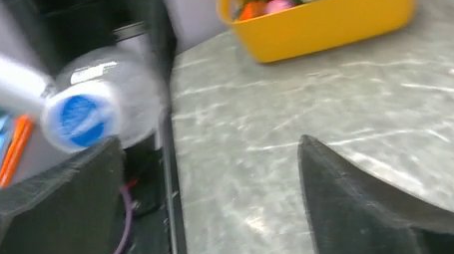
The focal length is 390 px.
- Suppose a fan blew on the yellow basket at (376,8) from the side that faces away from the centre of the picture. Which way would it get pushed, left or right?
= left
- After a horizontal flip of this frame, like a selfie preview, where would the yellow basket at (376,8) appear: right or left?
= left
